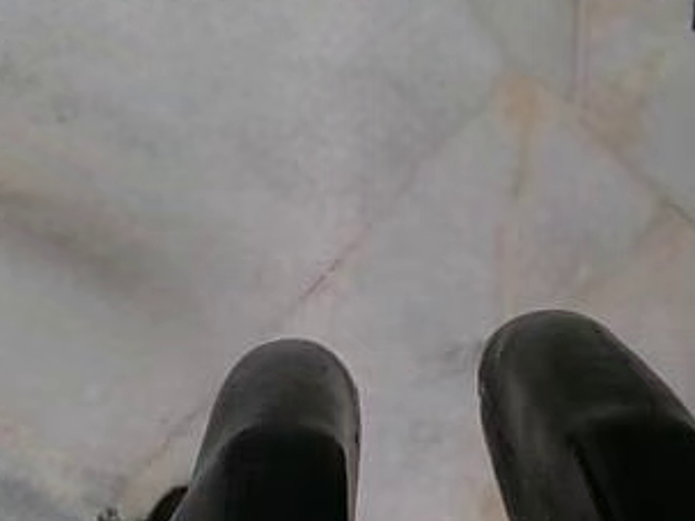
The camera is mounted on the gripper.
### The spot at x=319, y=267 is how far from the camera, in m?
The spot at x=319, y=267 sits about 0.654 m away.

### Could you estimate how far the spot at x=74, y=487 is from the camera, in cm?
The spot at x=74, y=487 sits about 62.6 cm away.

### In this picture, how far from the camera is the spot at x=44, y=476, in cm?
Around 62.6 cm.

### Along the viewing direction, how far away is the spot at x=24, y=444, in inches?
Roughly 24.7 in.

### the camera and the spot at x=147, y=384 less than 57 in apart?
yes

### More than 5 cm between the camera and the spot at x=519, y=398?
yes

